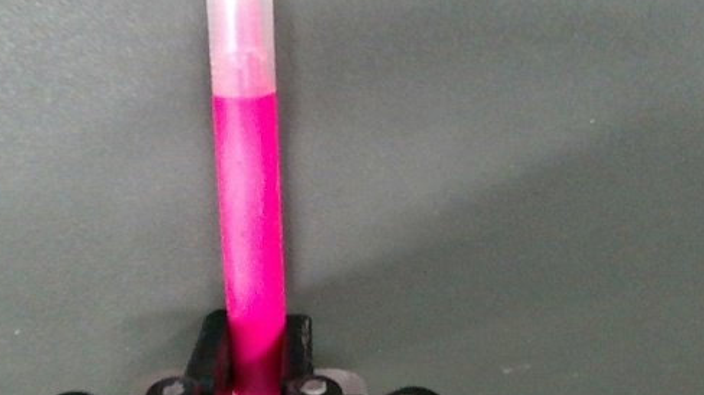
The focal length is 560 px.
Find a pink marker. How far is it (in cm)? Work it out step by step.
Position in the image: (245, 228)
Endpoints: (219, 190), (282, 187)
Size in the image = √((282 − 219)² + (190 − 187)²) = 63 px
Actual size ≈ 1.6 cm
Distance = focal length × actual size ÷ size in the image = 560 × 1.6 ÷ 63 = 14.2 cm
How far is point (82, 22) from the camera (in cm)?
14.0
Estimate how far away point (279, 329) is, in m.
0.14
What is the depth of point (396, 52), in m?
0.14
